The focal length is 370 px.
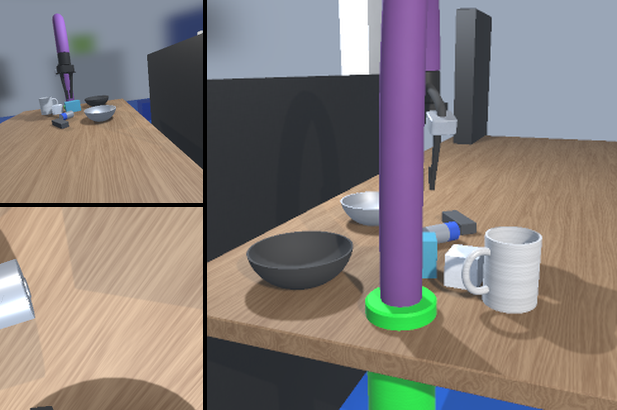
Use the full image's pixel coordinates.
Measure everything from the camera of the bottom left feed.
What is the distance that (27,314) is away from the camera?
0.183 m

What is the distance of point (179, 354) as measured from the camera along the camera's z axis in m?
0.246

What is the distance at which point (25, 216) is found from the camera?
0.641 feet

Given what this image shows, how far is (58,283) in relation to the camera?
21.3 cm

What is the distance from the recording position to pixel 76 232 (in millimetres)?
205
